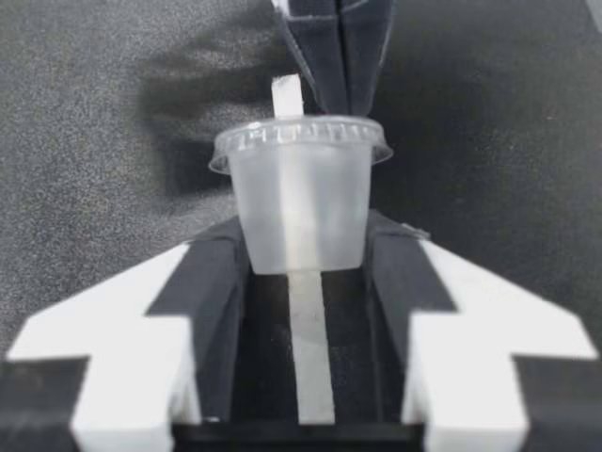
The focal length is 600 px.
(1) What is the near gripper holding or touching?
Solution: It is holding a translucent plastic cup.
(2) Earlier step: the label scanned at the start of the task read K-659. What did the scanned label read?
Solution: The scanned label read K-659.
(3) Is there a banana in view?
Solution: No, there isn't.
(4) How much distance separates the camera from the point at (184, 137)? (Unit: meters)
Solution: 0.180 meters
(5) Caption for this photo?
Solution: Translucent cup between gripper fingers
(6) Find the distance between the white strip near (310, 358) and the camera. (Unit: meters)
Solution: 0.151 meters
